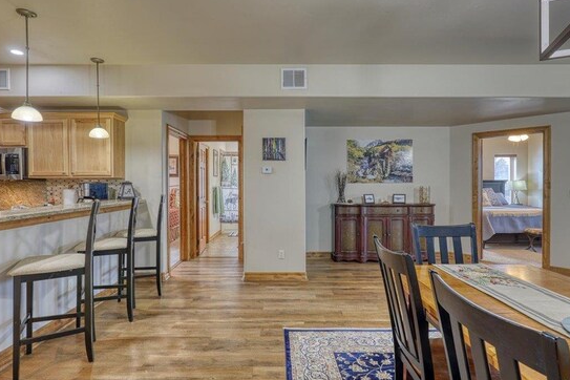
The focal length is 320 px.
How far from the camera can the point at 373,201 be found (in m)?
5.54

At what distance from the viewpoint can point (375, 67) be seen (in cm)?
363

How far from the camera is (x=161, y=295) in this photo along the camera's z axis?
3715 mm

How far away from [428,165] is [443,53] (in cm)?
270

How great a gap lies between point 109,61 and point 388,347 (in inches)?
157

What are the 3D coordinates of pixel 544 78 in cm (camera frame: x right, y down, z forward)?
(298, -128, 356)

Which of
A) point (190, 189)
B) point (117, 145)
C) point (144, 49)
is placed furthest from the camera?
point (190, 189)

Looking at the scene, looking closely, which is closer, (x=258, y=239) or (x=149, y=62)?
(x=149, y=62)

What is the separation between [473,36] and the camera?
2.90m

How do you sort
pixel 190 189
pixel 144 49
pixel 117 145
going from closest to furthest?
pixel 144 49
pixel 117 145
pixel 190 189

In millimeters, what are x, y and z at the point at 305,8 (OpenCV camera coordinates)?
(168, -1433, 2492)

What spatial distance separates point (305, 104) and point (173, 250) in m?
3.82

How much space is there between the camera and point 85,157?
408 cm

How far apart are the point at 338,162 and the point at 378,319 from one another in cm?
312

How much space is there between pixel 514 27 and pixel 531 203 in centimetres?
715

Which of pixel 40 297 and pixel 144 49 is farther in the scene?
pixel 144 49

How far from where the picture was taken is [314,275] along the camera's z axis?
176 inches

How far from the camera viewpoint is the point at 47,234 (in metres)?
2.75

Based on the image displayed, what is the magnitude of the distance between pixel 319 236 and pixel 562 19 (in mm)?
4125

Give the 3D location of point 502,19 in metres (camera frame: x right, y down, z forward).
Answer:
(1.82, -1.43, 2.59)

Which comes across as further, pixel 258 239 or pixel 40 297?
pixel 258 239

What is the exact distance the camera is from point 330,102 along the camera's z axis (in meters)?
3.88

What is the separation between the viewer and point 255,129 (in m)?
4.23
